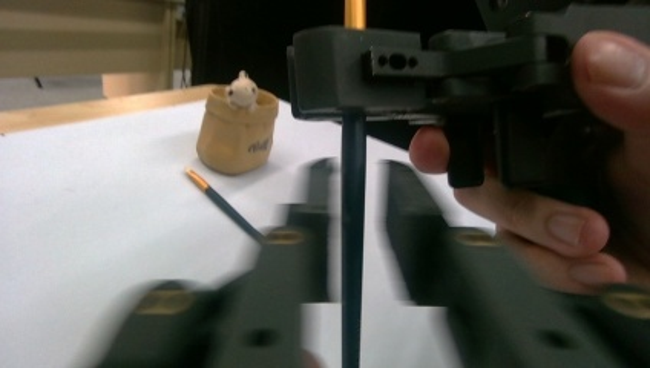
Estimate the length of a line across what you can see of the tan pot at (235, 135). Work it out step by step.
Actual size ≈ 7.3 cm
Edges: (203, 122), (272, 138)
Apparent size = √((272 − 203)² + (138 − 122)²) = 71 px
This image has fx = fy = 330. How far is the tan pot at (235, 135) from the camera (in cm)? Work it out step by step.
Distance from the camera = focal length × actual size / apparent size = 330 × 7.3 / 71 = 33.9 cm
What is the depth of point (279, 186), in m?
0.362
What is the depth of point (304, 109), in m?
0.098
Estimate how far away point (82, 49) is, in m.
1.397
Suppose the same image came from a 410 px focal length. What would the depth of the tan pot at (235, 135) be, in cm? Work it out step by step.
Distance from the camera = focal length × actual size / apparent size = 410 × 7.3 / 71 = 42.2 cm
